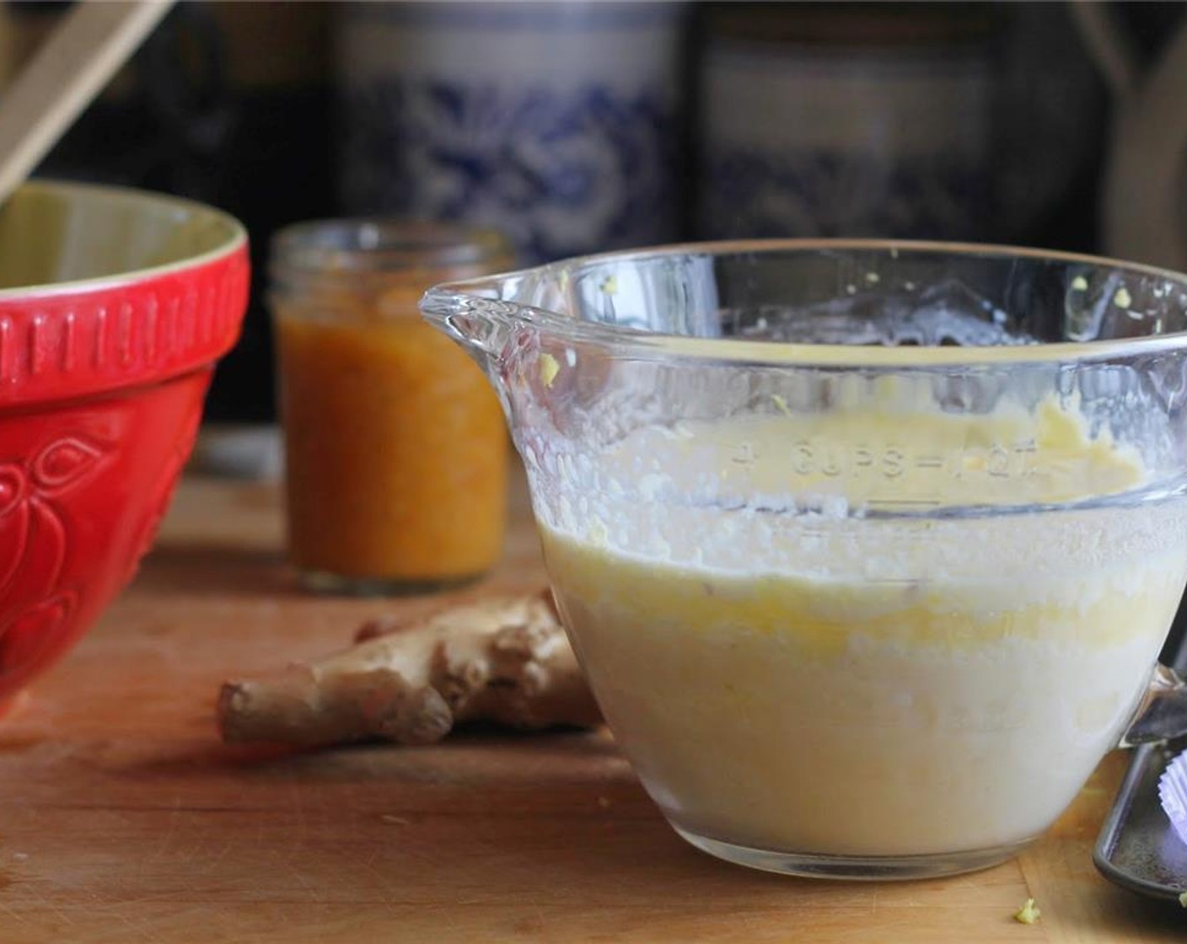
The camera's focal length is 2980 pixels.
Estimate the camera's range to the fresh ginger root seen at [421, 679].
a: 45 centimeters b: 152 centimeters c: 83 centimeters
c
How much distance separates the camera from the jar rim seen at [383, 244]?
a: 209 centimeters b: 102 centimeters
b
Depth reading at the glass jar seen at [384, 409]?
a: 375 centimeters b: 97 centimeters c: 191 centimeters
b
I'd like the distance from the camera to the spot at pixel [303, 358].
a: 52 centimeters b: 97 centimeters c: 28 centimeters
b
